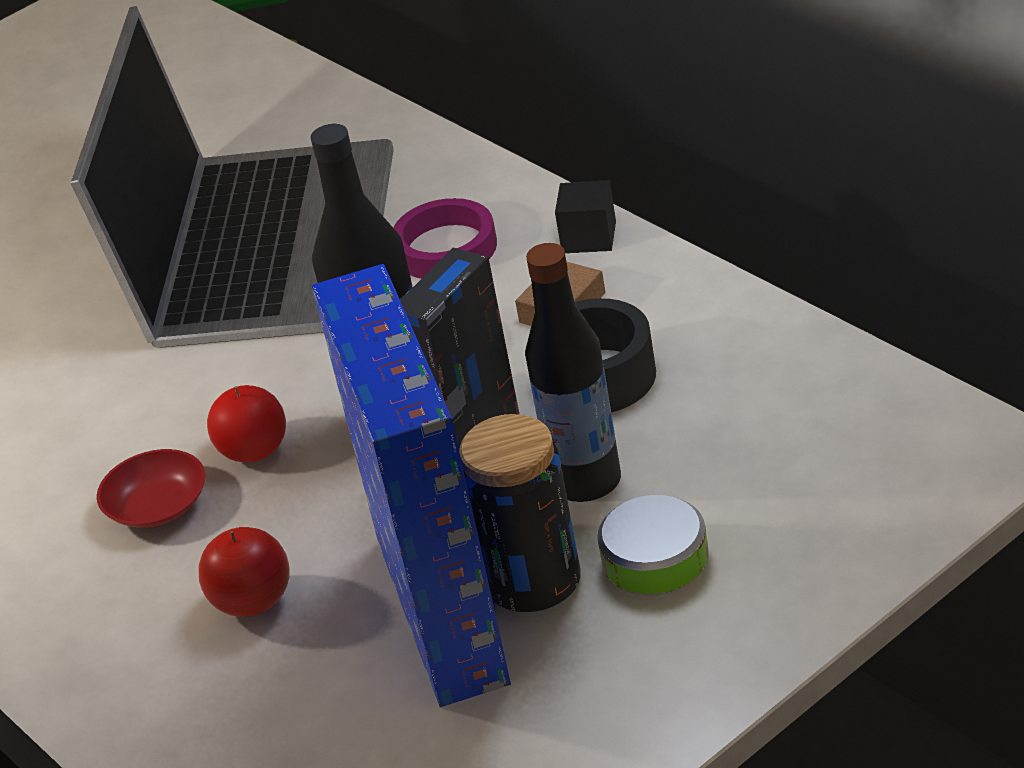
Compare the depth of the point at 622,199 and the bottle at 569,380. Which is farther? the point at 622,199
What's the z-distance of the point at 583,368 from the camera (meters)? about 1.85m
In this picture, how far from the camera is the jar at 521,512 (meters)? about 1.77m
How far apart are the bottle at 569,380 and the jar at 521,512 in real space, point to point (meters)? about 0.13m
Guess how far the can at 653,544 is from the lens. (in meters) about 1.83m
Does the camera see the point at 929,278 from a shorter distance than the point at 749,641? no
please estimate depth for the point at 231,426
(in meters) about 2.00m
